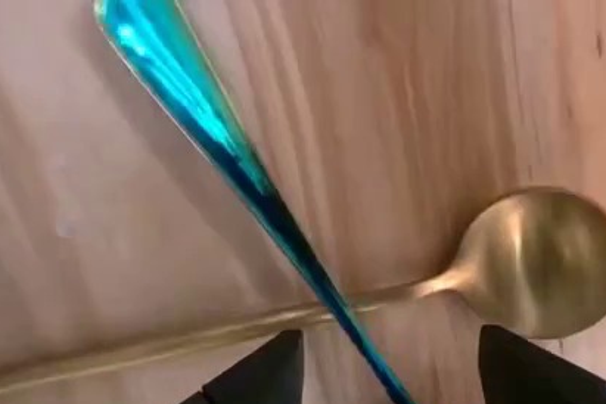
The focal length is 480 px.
Should a rope on the gold spoon at pixel [538, 266] be pulled rightwards to centre it in the frame?
Options: no | yes
Answer: no
After the teal-handled spoon at pixel [254, 199] and the gold spoon at pixel [538, 266] trade places, the gold spoon at pixel [538, 266] ends up on which side of where it started in the image, left or right?
Options: right | left
Answer: left
